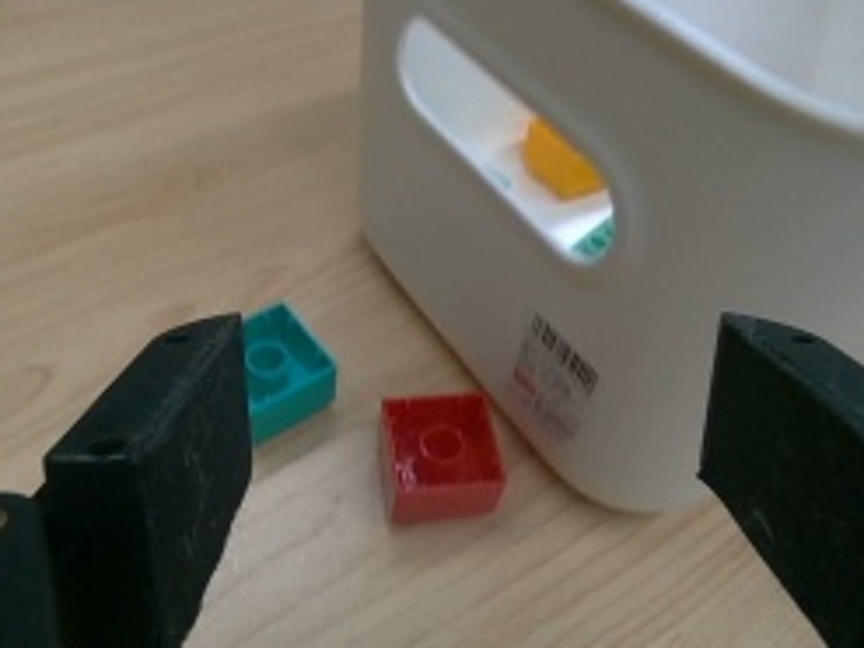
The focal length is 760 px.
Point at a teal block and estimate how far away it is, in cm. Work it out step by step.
Pixel: (288, 366)
Opposite edges: (285, 305), (294, 420)
Span in the image = sqrt((294 - 285)^2 + (420 - 305)^2) = 115 px
Physical span ≈ 3.7 cm
Distance = focal length * physical span / span in the image = 760 * 3.7 / 115 = 24.5 cm
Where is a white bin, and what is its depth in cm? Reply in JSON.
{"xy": [855, 138], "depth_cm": 11.6}
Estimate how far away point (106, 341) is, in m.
0.254
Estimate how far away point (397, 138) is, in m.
0.227
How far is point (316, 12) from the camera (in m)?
0.402
